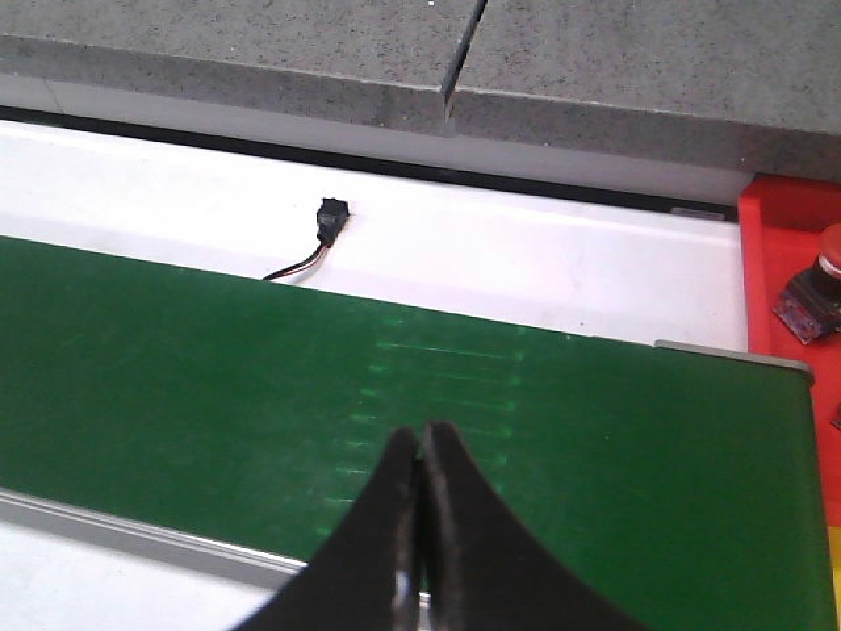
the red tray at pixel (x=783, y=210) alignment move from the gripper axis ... 25.5 cm to the right and 3.2 cm down
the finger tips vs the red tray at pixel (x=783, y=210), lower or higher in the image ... lower
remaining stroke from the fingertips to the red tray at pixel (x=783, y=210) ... 36.0 cm
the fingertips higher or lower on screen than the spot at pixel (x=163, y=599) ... higher
